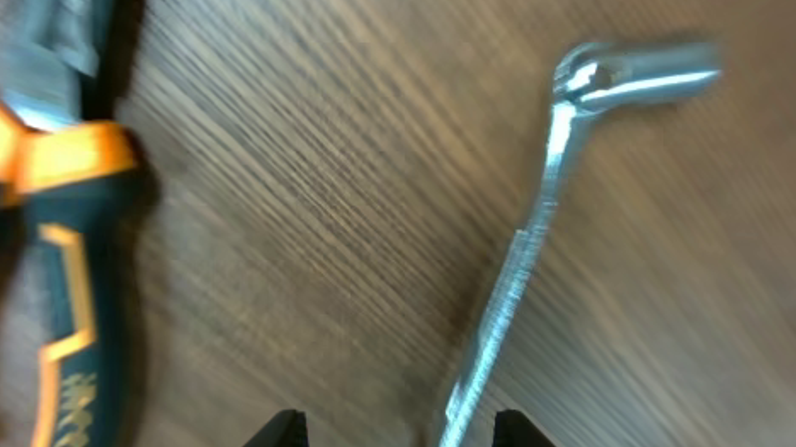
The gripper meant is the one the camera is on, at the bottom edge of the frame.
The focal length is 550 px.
Query: alignment move for the pliers? Report lengths in metres.
Result: 0.074 m to the left and 0.037 m up
Query: What is the depth gap between the gripper fingertips and the bent metal wrench, along the approach direction only? Report lengths in metres.
Result: 0.070 m
Query: Would you say the end effector should go up or down, in its camera view, to point directly at the bent metal wrench?
Result: up
Query: I need the approach-axis distance from the fingertips to the pliers. Report lengths in metres.
Result: 0.037 m
